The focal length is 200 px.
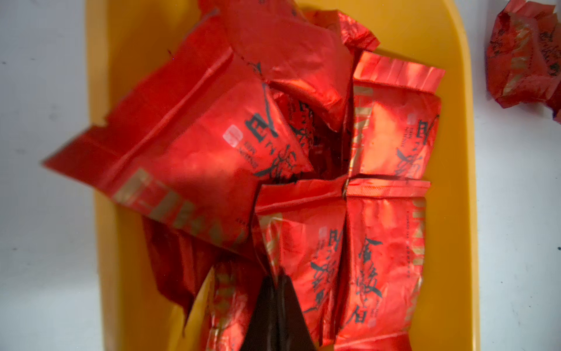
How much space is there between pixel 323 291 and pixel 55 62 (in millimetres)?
177

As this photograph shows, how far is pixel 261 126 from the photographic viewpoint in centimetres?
7.1

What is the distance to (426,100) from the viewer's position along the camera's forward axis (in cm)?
10.8

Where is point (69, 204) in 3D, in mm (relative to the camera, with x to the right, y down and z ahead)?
(-113, 17, 106)

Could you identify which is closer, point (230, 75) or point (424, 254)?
point (230, 75)

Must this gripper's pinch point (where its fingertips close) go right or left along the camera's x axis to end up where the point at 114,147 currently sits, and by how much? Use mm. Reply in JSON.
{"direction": "left", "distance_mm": 43}

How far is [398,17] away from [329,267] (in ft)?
0.432

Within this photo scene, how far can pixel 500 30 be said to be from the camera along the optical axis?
18.9 centimetres

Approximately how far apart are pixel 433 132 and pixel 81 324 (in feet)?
0.720

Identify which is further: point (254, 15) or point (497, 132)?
point (497, 132)

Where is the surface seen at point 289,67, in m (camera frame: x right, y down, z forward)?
(0.005, -0.038, 0.076)

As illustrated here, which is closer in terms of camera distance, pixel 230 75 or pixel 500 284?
pixel 230 75

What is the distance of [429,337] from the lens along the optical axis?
0.391 ft

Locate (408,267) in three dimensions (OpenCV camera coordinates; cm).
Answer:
(7.8, 5.4, 11.7)

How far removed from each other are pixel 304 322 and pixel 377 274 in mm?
67

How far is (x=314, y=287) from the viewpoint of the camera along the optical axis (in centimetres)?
8.9

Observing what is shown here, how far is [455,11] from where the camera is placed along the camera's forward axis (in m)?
0.099

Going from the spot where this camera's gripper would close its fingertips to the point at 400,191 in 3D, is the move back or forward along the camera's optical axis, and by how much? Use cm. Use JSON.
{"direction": "forward", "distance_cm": 2.0}

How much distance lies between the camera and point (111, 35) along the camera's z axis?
0.059 m

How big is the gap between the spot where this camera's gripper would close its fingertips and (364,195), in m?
0.063

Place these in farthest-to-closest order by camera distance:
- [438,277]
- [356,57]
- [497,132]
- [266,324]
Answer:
[497,132] → [438,277] → [356,57] → [266,324]

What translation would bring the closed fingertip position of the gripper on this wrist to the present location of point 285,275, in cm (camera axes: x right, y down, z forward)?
(0.3, -1.0, -1.3)

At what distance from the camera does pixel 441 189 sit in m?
0.116

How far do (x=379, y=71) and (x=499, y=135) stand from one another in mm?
215

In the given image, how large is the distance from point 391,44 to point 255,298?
156mm

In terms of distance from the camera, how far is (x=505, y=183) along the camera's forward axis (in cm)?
21.2

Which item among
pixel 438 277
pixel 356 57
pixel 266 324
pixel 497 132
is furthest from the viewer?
pixel 497 132
